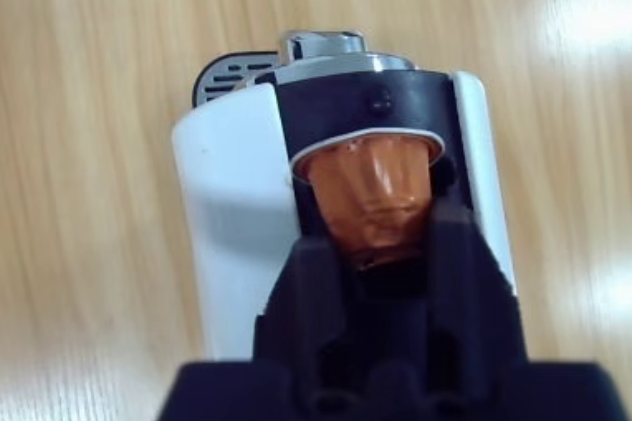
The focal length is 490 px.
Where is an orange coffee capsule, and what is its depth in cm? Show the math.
Pixel: (371, 203)
Edge pixels: (361, 137), (404, 259)
Size in the image = sqrt((404 - 361)^2 + (259 - 137)^2) = 129 px
Physical size: about 3.0 cm
Distance = focal length * physical size / size in the image = 490 * 3.0 / 129 = 11.4 cm
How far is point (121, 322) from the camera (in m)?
0.299
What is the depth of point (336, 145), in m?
0.117
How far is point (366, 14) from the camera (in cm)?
35.2
